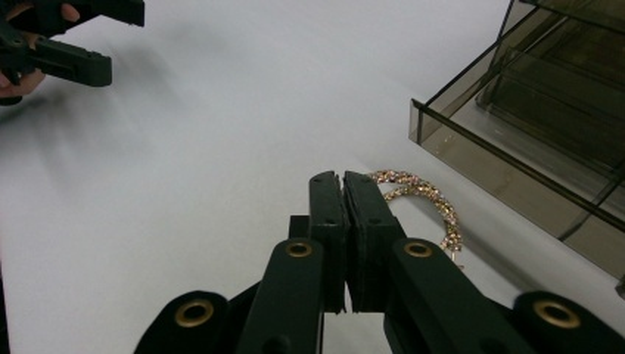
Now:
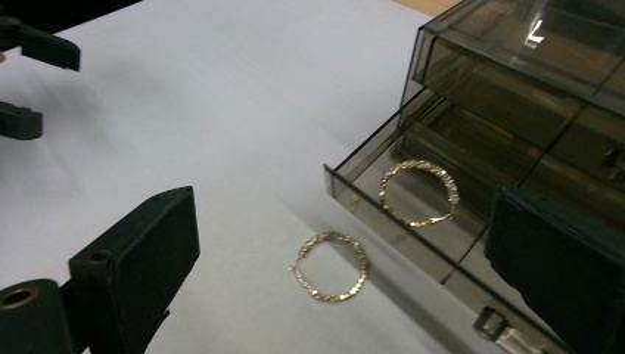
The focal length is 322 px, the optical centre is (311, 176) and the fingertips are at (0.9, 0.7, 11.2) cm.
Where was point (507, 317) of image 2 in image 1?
out of view
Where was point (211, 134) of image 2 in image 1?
[275, 90]
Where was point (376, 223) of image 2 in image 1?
[477, 166]
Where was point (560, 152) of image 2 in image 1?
out of view
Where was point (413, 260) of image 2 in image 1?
[522, 211]
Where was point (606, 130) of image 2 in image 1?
out of view
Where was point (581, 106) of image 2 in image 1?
out of view
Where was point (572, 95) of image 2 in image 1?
out of view
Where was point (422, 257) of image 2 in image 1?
[538, 205]
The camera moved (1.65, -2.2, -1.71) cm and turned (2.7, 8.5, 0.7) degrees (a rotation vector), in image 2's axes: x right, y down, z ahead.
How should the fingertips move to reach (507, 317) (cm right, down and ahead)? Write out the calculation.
Same point in image 1: out of view, so can't triangulate
Depth ≈ 12.9 cm
Right of the camera = (x − centre x) × depth / focal length = (507 − 311) × 12.9 / 322 = 7.9 cm
Down from the camera = (y − centre y) × depth / focal length = (317 − 176) × 12.9 / 322 = 5.6 cm
From the fingertips = (right, down, depth) − fingertips = (7.9, 5.6, 12.9) − (0.9, 0.7, 11.2) = (7.0, 4.9, 1.7) cm
Between the fingers? no
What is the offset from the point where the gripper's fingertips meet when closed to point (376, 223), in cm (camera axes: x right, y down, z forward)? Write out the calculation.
Same point in image 1: (477, 166)
Lens distortion: small
Corrected for the turn = (477, 166) rotated by (-2.7, -8.5, -0.7) degrees = (420, 180)
Disparity in x = 420 − 376 = 44 px
Pixels from centre = 420 − 311 = 109 px
Depth = (focal length × move right − pixels from centre × move ahead) / disparity = (322 × 1.65 − 109 × (-1.71)) / 44 = (531.3 − (-186.39)) / 44 = 717.69 / 44 = 16.3 cm
Right of the camera = (x − centre x) × depth / focal length = (376 − 311) × 16.3 / 322 = 3.3 cm
Down from the camera = (y − centre y) × depth / focal length = (223 − 176) × 16.3 / 322 = 2.4 cm
From the fingertips = (right, down, depth) − fingertips = (3.3, 2.4, 16.3) − (0.9, 0.7, 11.2) = (2.4, 1.7, 5.1) cm
Between the fingers? no
